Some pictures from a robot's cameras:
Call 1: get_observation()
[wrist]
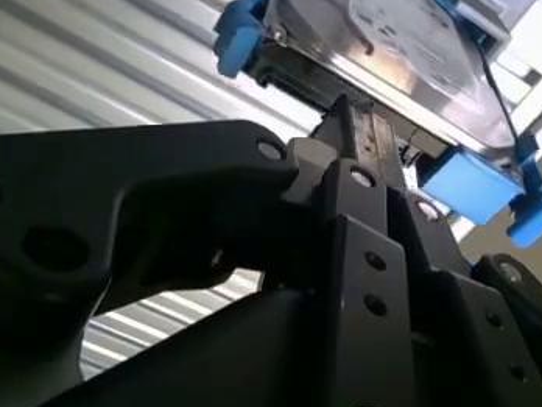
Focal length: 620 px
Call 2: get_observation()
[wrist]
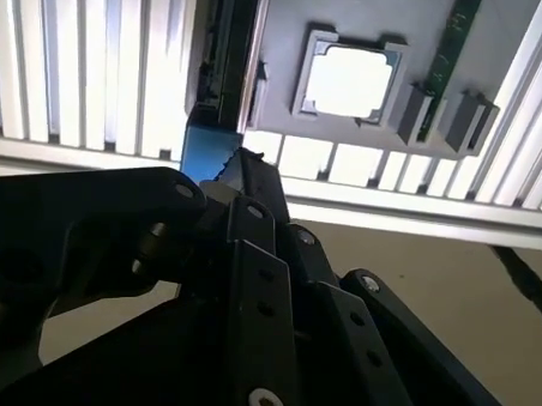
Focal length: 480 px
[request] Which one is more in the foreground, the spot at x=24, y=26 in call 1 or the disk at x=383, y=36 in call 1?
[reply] disk at x=383, y=36 in call 1
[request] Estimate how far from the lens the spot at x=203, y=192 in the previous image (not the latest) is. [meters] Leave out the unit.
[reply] 0.101
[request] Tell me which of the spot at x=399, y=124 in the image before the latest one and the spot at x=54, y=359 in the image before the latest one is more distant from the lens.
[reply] spot at x=399, y=124 in the image before the latest one
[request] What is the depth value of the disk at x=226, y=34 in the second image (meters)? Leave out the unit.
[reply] 0.155
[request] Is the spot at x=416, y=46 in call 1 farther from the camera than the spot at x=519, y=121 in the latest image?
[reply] No
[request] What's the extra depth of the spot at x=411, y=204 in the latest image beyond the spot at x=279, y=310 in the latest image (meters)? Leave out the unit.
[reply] 0.300
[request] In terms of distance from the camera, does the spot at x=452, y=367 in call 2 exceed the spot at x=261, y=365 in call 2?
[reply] Yes
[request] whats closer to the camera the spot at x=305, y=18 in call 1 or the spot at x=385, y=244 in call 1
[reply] spot at x=385, y=244 in call 1
